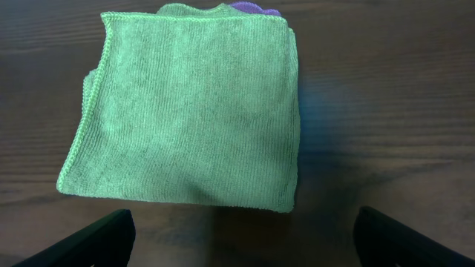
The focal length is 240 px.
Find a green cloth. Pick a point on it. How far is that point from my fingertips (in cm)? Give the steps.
Where the fingertips would meet: at (237, 219), depth ≈ 9.5 cm
Green cloth: at (188, 133), depth ≈ 15.8 cm
Ahead = object depth - fingertip depth = 15.8 - 9.5 = 6.3 cm
Right of the fingertips ≈ -3.2 cm
Down from the fingertips ≈ -3.4 cm
Total distance = √(ahead² + right² + down²) = √(6.3² + (-3.2)² + (-3.4)²) = 7.8 cm
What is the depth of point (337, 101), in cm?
20.5
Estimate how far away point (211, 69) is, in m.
0.161
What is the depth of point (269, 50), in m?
0.156
